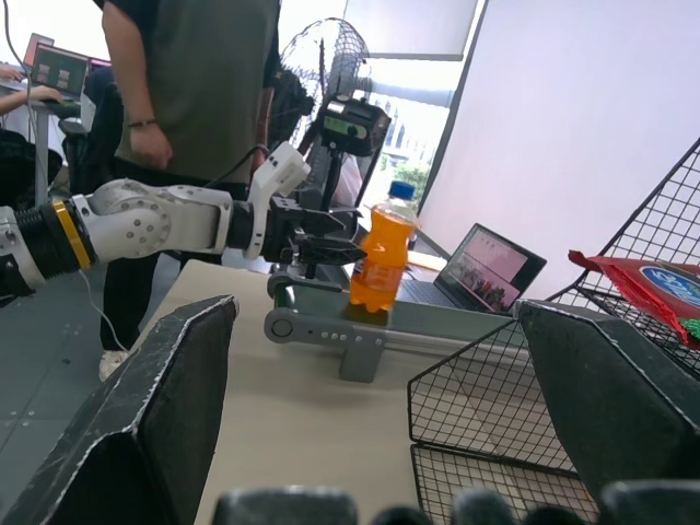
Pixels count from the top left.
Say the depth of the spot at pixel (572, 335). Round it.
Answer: 3 in
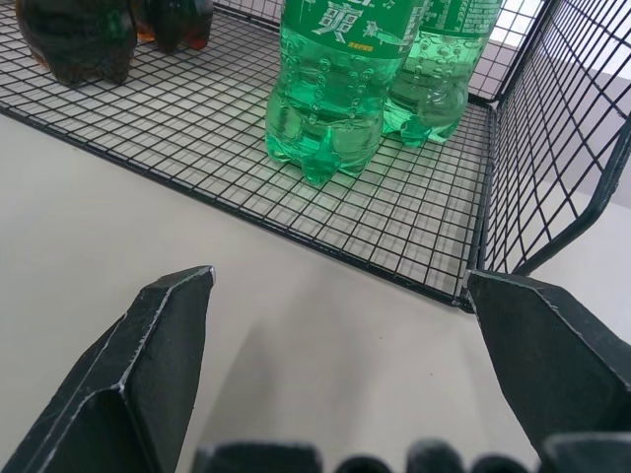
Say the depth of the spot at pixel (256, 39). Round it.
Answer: 14 in
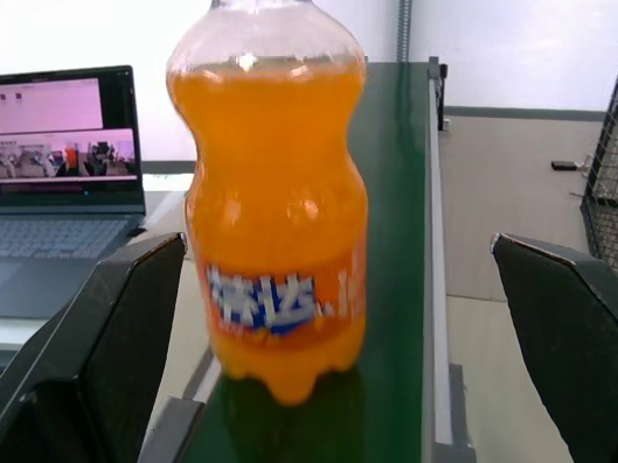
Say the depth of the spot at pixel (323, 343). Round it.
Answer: 6 in
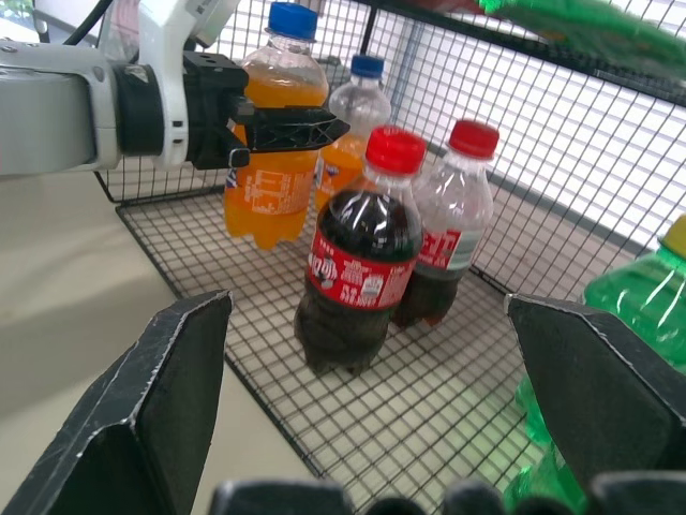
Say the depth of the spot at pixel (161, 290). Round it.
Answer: 12 in
